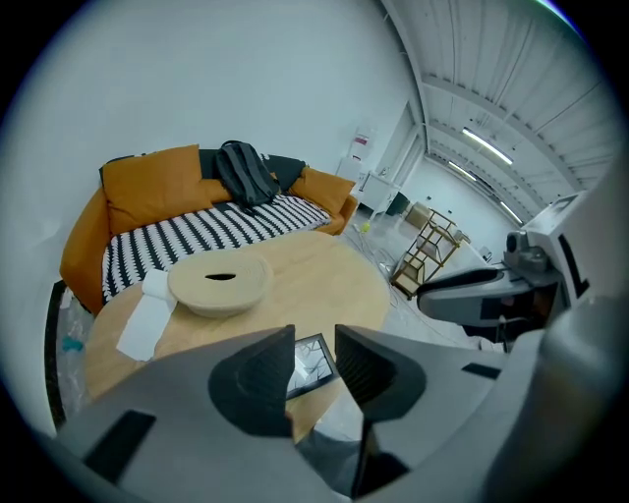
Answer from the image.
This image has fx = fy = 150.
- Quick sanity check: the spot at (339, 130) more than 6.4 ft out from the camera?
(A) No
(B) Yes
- (A) No
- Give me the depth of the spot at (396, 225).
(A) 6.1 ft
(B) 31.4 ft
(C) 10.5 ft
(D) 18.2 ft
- (C) 10.5 ft
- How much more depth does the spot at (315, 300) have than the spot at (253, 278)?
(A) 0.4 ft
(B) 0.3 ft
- (A) 0.4 ft
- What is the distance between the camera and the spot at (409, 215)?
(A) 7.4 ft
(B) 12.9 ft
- (B) 12.9 ft
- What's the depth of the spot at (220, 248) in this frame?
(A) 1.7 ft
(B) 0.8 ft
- (A) 1.7 ft
